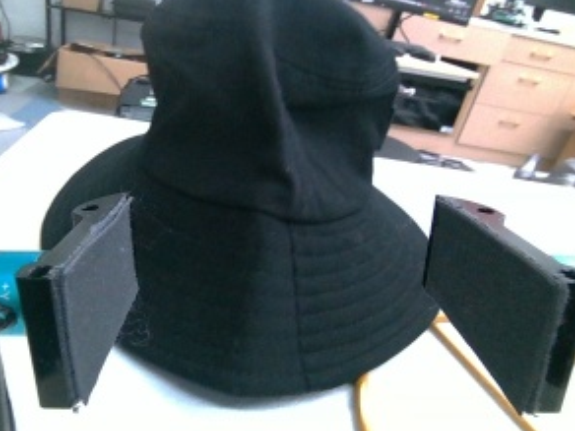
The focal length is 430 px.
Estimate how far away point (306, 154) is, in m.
0.21
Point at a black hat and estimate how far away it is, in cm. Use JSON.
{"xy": [278, 250], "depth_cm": 17.6}
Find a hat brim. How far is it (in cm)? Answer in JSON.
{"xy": [282, 306], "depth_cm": 17.3}
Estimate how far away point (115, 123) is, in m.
0.46
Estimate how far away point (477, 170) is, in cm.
268.2
